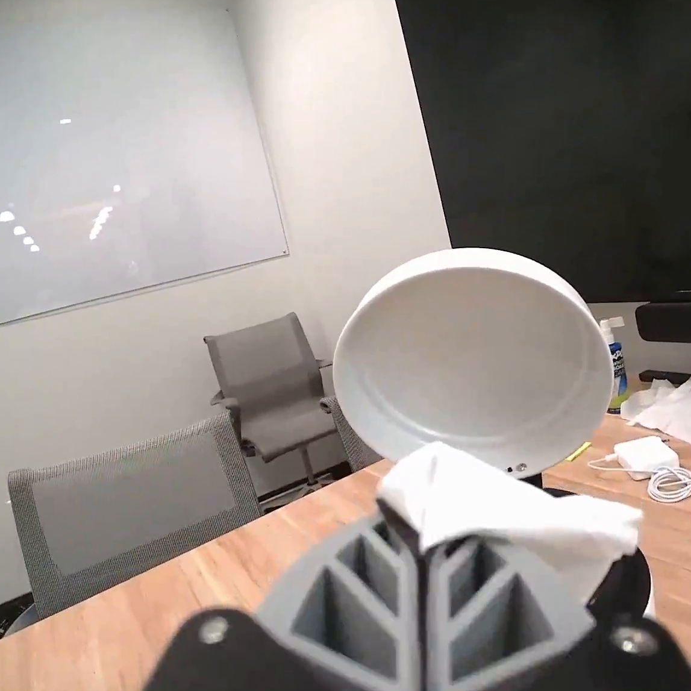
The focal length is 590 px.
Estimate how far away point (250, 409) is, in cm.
252.2
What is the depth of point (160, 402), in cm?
253.7
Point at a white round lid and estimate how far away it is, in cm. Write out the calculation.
Position in the image: (474, 350)
Edges: (337, 341), (610, 375)
Size in the image = √((610 − 337)² + (375 − 341)²) = 275 px
True size ≈ 16.8 cm
Distance = focal length × true size ÷ size in the image = 590 × 16.8 ÷ 275 = 36.0 cm
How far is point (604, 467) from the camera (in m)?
0.936
